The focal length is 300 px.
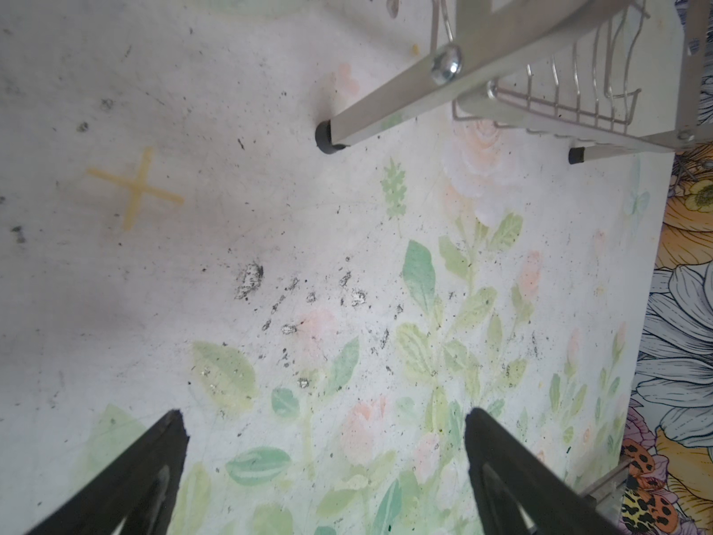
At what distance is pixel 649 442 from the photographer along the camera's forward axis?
2.126 feet

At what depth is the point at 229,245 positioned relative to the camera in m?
0.14

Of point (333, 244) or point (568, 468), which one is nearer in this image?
point (333, 244)

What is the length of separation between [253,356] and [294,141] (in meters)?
0.11

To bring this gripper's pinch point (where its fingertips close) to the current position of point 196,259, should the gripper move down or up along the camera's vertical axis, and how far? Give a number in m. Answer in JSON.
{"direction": "up", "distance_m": 0.051}

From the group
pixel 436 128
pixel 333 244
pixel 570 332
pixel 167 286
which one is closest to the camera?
pixel 167 286

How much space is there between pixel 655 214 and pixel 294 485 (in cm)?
69.9

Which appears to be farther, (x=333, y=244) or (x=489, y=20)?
(x=333, y=244)

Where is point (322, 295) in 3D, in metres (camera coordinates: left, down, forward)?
(0.021, 0.015, 0.172)

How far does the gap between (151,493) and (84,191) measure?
9.9 centimetres

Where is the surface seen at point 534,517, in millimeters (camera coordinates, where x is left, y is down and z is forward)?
(-40, 54, 75)

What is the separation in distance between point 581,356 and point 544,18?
0.47 meters

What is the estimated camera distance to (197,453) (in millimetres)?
139

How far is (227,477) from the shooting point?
149 millimetres

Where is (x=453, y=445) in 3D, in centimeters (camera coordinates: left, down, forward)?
(-8.1, 14.3, 27.1)

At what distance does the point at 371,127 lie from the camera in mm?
129

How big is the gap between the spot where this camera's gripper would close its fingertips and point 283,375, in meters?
0.07

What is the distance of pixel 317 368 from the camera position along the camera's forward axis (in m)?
0.17

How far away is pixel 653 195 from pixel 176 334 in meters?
0.72

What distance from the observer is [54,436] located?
0.10 meters

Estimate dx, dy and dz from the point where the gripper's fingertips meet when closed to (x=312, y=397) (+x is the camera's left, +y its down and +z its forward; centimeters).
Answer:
(1.8, 2.3, 7.9)

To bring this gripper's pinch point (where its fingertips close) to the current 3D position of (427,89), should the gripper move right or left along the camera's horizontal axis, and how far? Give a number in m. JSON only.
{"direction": "right", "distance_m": 0.032}

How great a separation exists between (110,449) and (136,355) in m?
0.04

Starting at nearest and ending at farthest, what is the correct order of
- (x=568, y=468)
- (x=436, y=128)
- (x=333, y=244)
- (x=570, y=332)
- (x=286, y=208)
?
(x=286, y=208)
(x=333, y=244)
(x=436, y=128)
(x=570, y=332)
(x=568, y=468)

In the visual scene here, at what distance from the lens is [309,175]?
15.8 centimetres

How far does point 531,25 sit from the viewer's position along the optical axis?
2.89 inches

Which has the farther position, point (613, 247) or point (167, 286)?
point (613, 247)
